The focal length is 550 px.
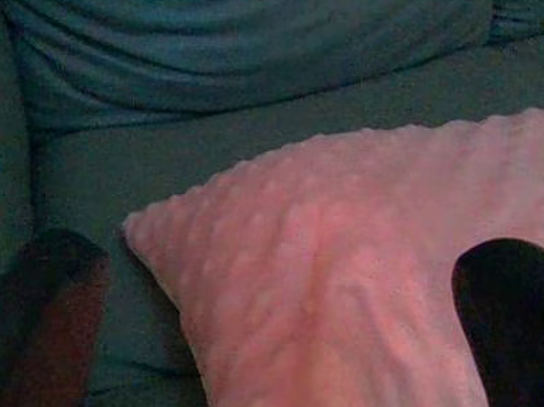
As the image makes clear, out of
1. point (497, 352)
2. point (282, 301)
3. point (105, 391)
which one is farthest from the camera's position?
point (105, 391)

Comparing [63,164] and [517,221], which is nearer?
[517,221]

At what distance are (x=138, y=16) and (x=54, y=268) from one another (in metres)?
0.378

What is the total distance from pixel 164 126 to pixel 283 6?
139 mm

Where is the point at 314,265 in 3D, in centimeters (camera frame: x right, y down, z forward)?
(1.5, 2.3, 19.8)

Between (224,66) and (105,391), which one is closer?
(105,391)

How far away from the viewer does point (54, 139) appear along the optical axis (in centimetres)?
43.2

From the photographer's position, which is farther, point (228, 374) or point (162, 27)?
point (162, 27)

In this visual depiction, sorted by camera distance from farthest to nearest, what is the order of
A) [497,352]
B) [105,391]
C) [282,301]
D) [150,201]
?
[150,201] → [105,391] → [282,301] → [497,352]

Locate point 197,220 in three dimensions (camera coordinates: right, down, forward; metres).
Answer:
(-0.036, 0.008, 0.262)

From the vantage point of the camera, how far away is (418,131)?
28.8 centimetres

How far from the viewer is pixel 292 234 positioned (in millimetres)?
213

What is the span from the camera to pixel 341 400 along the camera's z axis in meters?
0.161

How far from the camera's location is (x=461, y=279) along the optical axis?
0.337 ft

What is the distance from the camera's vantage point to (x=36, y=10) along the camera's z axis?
412 millimetres

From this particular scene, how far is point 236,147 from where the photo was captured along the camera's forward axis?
42.5cm

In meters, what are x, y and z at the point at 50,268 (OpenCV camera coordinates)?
(-0.033, 0.010, 0.079)

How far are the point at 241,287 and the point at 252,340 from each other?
0.025 m

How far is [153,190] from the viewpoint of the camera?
380 millimetres

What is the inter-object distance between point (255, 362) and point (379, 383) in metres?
0.047

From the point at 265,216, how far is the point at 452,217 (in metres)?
0.074

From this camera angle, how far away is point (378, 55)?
1.688 feet

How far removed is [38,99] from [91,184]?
0.340 ft
